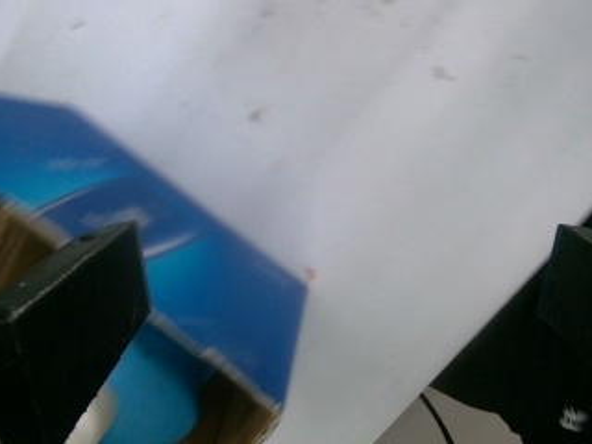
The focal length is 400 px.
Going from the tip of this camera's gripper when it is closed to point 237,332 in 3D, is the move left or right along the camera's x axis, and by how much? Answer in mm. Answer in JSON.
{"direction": "left", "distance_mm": 42}

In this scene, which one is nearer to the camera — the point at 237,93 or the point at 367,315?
the point at 237,93

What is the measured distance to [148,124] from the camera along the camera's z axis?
324 millimetres

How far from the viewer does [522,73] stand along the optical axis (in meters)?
0.294

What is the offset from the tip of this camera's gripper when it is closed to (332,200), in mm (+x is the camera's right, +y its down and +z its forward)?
(18, -25, 212)

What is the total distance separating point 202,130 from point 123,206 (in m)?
0.105

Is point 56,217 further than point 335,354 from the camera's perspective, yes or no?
No

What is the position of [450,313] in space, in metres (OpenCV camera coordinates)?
(0.131, 0.078, 0.337)

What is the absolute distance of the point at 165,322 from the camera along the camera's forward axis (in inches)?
7.07

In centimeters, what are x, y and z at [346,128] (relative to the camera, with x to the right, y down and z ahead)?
(4.0, -7.3, 31.3)

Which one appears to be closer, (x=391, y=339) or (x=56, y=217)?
(x=56, y=217)

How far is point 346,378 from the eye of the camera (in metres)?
0.356

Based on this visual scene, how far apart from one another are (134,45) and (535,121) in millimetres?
314

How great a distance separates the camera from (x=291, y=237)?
334 millimetres

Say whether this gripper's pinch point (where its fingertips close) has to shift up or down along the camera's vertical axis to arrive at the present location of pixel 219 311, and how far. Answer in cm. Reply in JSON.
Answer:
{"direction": "down", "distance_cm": 4.0}

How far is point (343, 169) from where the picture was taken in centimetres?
31.9

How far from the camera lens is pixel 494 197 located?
31.4 cm

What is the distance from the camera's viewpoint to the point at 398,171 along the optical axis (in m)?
0.316

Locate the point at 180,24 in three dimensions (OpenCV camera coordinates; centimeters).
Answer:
(-8.8, -15.1, 30.7)

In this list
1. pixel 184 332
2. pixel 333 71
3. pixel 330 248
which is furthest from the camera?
pixel 330 248

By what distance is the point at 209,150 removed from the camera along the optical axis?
1.065 feet

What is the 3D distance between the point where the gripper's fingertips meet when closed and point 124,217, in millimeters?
163

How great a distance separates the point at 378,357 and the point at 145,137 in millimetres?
270

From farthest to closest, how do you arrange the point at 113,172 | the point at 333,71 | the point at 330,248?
the point at 330,248, the point at 333,71, the point at 113,172

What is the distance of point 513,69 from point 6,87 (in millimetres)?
398

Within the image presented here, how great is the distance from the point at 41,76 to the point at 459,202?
0.349m

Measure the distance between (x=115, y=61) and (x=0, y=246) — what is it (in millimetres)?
195
